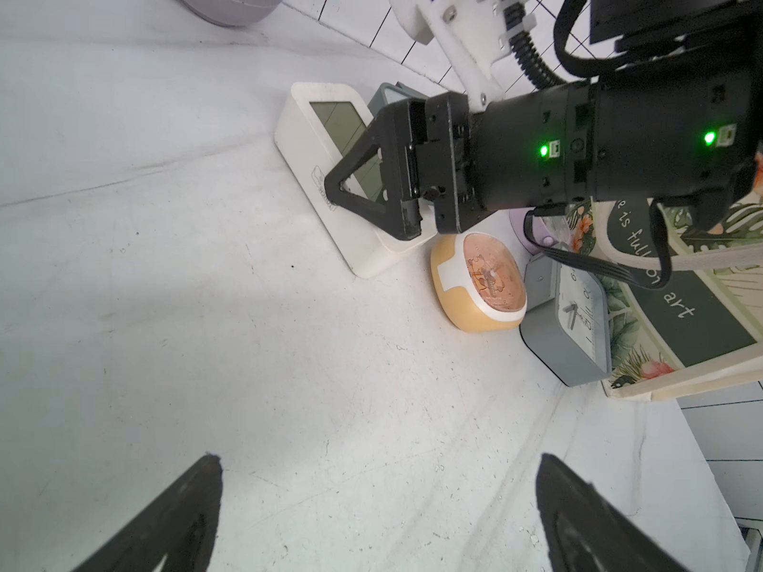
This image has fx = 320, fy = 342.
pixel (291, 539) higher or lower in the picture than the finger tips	lower
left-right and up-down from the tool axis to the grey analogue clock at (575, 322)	right 0.219 meters / down 0.099 meters
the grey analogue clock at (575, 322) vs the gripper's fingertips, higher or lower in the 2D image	higher
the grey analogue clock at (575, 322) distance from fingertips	0.332 meters
